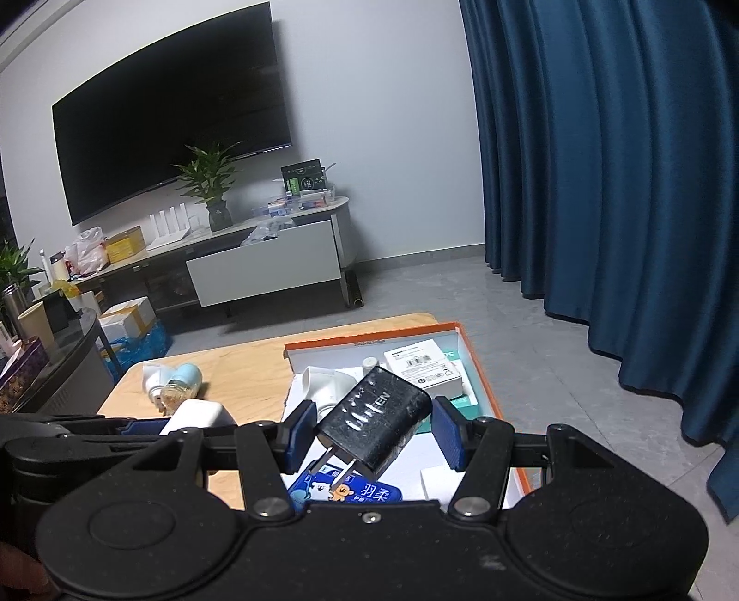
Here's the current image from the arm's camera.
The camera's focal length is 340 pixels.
What is the Euclidean distance between pixel (479, 464) and pixel (441, 58), in centimetres?
Approx. 171.6cm
which one is more distant pixel (106, 429) or pixel (479, 464)
Pixel (106, 429)
Can you tell if pixel (432, 104) is more than 300cm away from the camera?
No
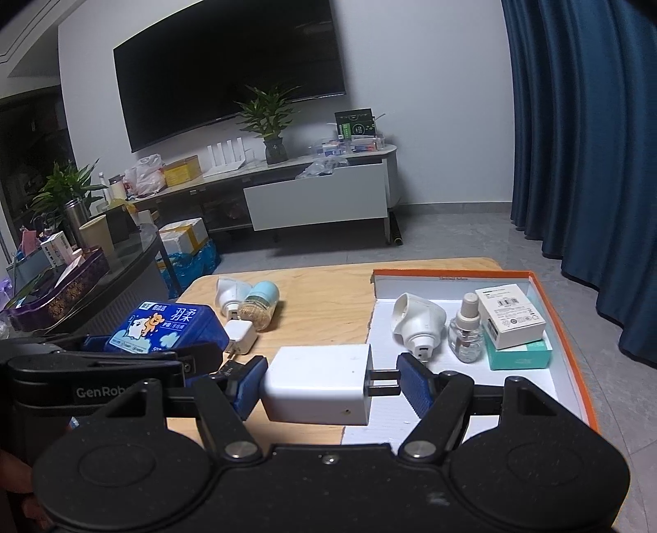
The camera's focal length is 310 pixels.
What is the Euclidean distance between pixel (329, 133) and pixel (322, 177), in centimetres?
Approx. 48.4cm
which one is more distant pixel (508, 500) or pixel (290, 279)
Pixel (290, 279)
Can you tell if pixel (359, 317) is more than 68cm away from the camera?
No
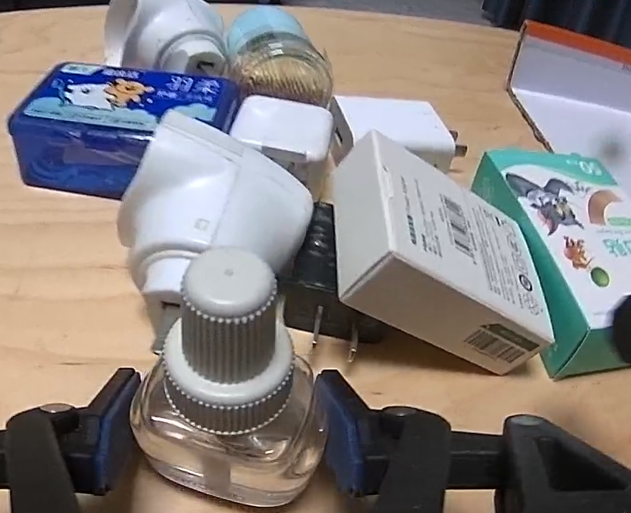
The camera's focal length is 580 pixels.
What is the Euclidean distance between pixel (514, 454) and pixel (189, 400), in centimetres?
Approx. 6.1cm
which one is more distant pixel (164, 179) or pixel (514, 454)
Pixel (164, 179)
Can you tell if pixel (189, 400) is more than 30cm away from the camera?
No
